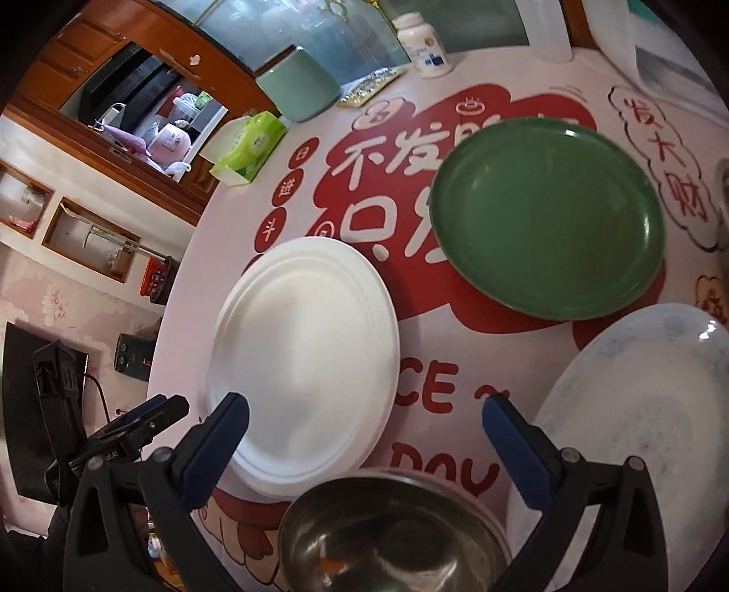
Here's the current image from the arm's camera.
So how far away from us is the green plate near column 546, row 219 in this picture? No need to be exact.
I'd say 15 cm.

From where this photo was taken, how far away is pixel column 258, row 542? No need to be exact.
Roughly 19 cm from the viewpoint.

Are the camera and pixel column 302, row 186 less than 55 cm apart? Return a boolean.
True

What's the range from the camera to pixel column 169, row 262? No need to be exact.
I'd say 115 cm.

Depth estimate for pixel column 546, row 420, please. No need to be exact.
Approximately 11 cm.

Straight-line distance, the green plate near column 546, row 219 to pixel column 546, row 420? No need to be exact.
Best guess: 13 cm.

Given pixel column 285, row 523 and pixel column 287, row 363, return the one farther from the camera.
Pixel column 287, row 363.

